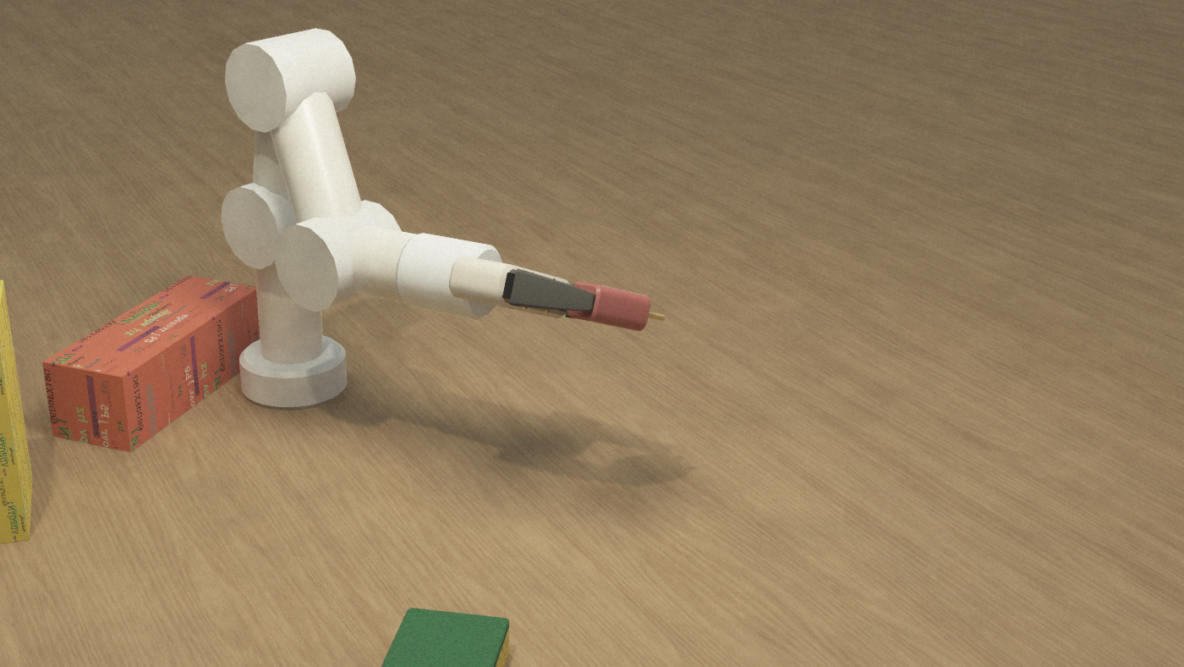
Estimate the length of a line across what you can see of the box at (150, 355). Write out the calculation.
Physical size ≈ 10.1 cm
Edge pixels: (125, 312), (184, 412)
Size in the image = sqrt((184 - 125)^2 + (412 - 312)^2) = 116 px
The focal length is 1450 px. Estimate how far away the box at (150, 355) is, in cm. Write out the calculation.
Depth = focal length * physical size / size in the image = 1450 * 10.1 / 116 = 126.2 cm
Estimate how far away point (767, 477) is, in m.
1.137
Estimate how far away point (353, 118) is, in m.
2.072
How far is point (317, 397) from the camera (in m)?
1.226
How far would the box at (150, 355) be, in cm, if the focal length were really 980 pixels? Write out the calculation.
Depth = focal length * physical size / size in the image = 980 * 10.1 / 116 = 85.3 cm
